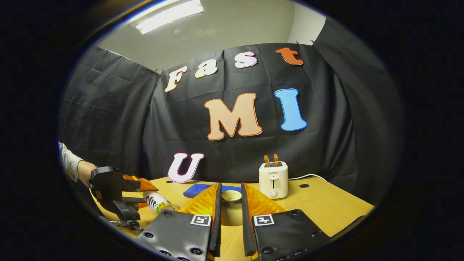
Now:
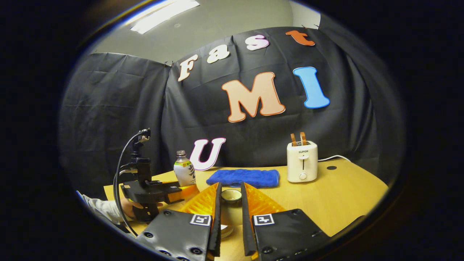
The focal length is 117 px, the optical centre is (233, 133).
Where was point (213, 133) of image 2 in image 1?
[193, 148]
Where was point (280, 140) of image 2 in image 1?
[255, 160]
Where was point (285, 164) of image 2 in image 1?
[257, 182]
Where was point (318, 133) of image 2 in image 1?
[292, 154]
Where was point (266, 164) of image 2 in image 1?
[241, 181]
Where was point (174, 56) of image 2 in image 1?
[166, 64]
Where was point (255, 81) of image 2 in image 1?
[236, 101]
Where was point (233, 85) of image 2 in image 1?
[216, 104]
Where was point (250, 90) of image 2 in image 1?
[230, 110]
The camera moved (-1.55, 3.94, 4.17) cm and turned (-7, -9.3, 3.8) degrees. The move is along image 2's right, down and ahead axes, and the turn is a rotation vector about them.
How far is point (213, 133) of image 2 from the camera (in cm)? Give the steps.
In image 1: (193, 148)
Lens distortion: small
With the camera's turn undone = (193, 148) rotated by (7, 9.3, -3.8) degrees = (214, 135)
Shift in y = 135 - 133 = 2 px, too small to triangulate
Depth ≈ 86.2 cm
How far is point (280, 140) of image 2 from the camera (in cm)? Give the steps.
In image 1: (255, 160)
Lens distortion: too large to triangulate
Depth ≈ 65.4 cm
